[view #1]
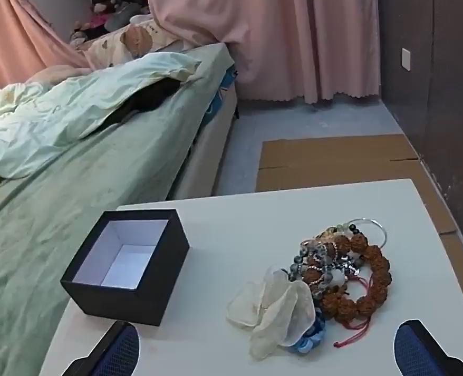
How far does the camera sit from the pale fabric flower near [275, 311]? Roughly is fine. Somewhere near 10 inches.
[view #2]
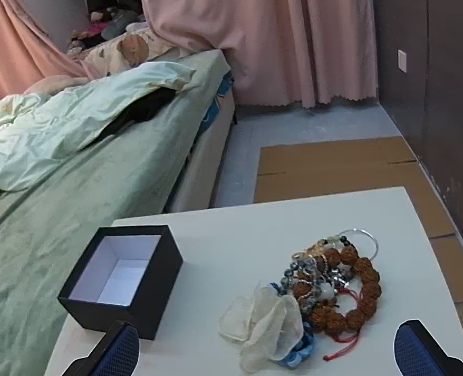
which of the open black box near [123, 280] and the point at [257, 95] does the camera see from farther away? The point at [257, 95] is farther.
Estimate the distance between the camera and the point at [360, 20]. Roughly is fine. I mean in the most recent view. The depth is 56 inches.
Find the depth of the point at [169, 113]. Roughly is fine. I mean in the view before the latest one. Estimated at 33 inches.
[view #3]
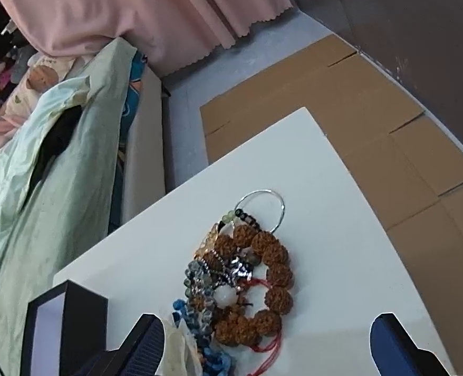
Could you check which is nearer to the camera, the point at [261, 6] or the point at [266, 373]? That's the point at [266, 373].
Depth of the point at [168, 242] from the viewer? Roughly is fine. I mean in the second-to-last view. I'd estimate 14 inches.
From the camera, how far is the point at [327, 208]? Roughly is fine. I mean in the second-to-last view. Close to 16 inches.
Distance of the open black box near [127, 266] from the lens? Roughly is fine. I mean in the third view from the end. The camera is 15 inches from the open black box near [127, 266].
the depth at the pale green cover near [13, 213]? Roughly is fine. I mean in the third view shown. The depth is 29 inches.
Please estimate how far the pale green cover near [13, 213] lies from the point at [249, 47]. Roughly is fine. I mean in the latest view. That's roughly 52 inches.
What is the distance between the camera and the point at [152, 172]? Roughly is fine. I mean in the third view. Maybe 40 inches.
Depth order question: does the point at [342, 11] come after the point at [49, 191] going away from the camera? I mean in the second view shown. yes
